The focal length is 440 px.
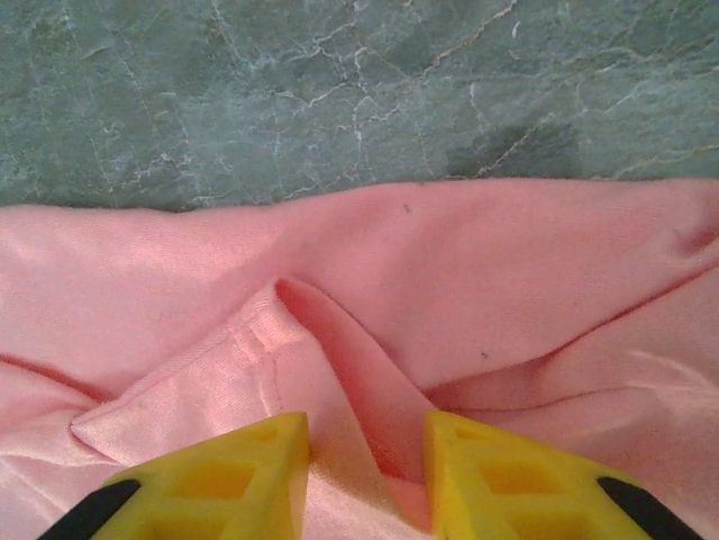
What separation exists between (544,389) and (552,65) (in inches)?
2.75

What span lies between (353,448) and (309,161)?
6.8 cm

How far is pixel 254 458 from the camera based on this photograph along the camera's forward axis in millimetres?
70

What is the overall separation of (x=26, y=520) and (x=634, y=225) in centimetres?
22.6

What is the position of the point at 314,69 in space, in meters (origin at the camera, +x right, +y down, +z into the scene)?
(-0.012, -0.047, 0.105)

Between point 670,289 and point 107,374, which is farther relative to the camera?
point 107,374

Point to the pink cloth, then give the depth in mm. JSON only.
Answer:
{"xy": [506, 271], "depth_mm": 97}

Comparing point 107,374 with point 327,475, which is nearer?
point 327,475

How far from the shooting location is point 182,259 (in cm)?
11.3

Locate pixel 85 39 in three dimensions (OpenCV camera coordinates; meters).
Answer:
(-0.078, -0.064, 0.122)

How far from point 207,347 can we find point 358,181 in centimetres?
5.8

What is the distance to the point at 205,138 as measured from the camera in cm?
11.7

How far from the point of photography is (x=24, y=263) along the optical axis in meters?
0.129

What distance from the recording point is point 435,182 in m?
0.099

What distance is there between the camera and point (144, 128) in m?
0.122

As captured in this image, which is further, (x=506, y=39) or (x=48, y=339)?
(x=48, y=339)

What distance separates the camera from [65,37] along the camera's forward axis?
0.124 meters

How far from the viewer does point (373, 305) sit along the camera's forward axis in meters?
0.106
